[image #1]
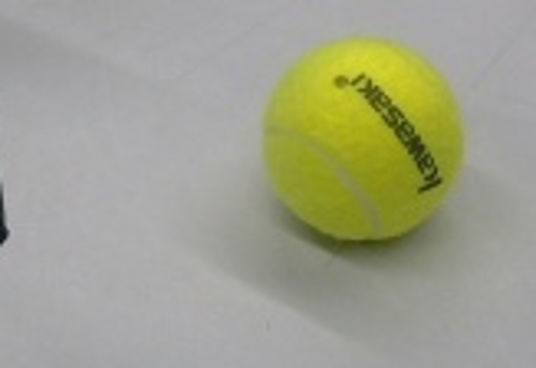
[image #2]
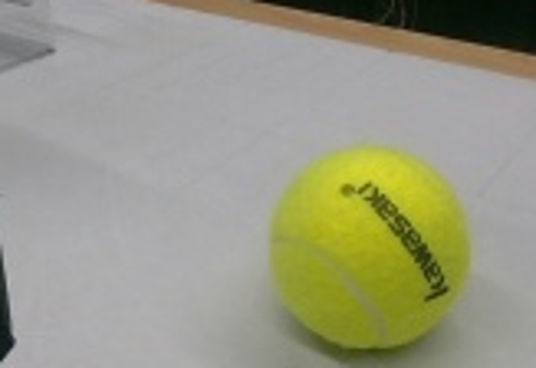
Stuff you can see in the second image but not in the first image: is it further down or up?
up

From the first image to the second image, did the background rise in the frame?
no

